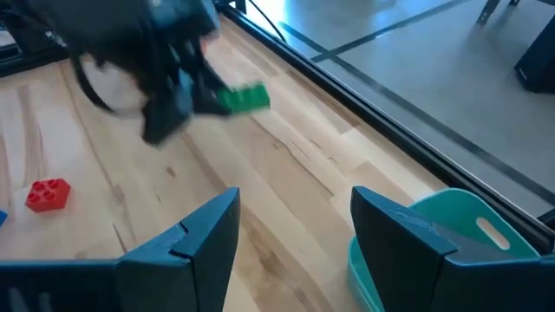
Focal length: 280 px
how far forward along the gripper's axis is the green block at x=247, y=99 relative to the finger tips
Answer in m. ~0.260 meters
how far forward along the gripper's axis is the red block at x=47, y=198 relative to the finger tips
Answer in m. ~0.185 meters
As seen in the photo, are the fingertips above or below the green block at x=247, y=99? below
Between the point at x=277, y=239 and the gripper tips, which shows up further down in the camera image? the point at x=277, y=239
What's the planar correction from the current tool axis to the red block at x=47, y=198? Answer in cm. left: 27.2 centimeters / down: 10.3 centimeters
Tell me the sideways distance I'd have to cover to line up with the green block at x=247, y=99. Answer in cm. left: 4.7 centimeters
